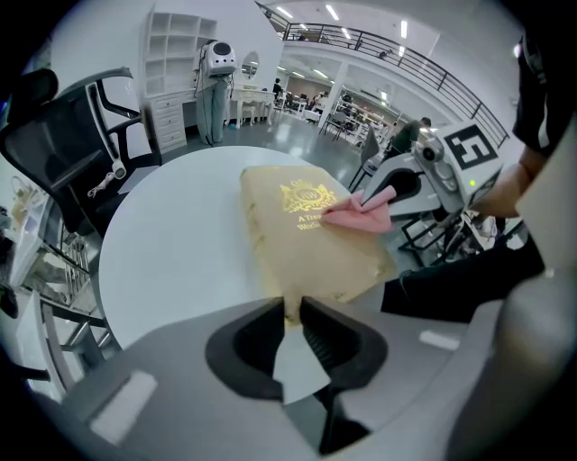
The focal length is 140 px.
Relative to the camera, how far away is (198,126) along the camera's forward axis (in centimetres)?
144.9

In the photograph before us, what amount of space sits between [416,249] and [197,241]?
7.744ft

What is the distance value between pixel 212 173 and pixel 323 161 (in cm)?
259.8

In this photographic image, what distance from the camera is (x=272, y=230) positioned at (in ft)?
0.493

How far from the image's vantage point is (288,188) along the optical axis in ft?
0.631

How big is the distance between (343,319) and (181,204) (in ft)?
0.835

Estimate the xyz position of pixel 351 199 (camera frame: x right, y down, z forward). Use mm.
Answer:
(77, -40, 167)

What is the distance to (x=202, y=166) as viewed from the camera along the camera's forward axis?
246 millimetres

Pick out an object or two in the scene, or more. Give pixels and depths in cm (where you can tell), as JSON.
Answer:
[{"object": "book", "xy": [306, 238], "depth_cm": 15.2}, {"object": "black office chair", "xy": [63, 135]}]

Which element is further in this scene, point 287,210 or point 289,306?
point 287,210

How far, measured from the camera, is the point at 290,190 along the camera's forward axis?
0.626 feet

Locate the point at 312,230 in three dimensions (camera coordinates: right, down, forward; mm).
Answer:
(24, 0, 159)

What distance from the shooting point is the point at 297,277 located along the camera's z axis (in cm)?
13.1

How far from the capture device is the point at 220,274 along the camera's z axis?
147mm

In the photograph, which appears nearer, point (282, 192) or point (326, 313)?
point (326, 313)

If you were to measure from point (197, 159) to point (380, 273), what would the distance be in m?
0.403

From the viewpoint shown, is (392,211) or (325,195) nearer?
(392,211)

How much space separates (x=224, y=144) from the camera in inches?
74.30
